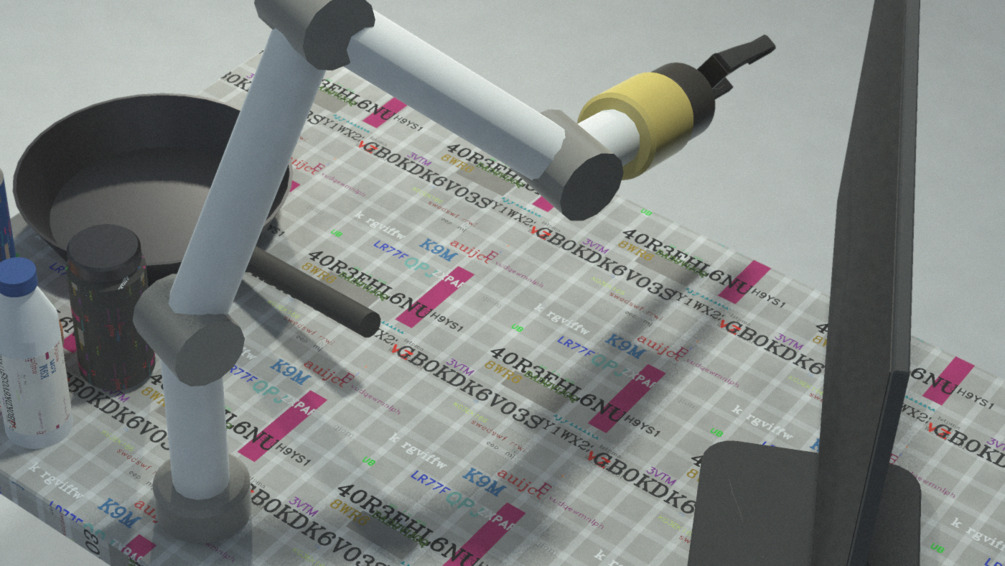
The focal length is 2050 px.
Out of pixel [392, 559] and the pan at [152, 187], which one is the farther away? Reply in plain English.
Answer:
The pan at [152, 187] lies farther out.
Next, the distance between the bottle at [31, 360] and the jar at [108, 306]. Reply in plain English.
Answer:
Straight line: 8 centimetres.
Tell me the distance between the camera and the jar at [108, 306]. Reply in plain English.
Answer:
The camera is 158 centimetres from the jar at [108, 306].
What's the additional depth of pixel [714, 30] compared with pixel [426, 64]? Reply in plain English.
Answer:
By about 188 centimetres.
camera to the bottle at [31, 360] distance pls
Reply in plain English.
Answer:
That's 153 centimetres.
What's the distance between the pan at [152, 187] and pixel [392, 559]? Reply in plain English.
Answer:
My estimate is 48 centimetres.
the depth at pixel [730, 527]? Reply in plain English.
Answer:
Its depth is about 154 centimetres.
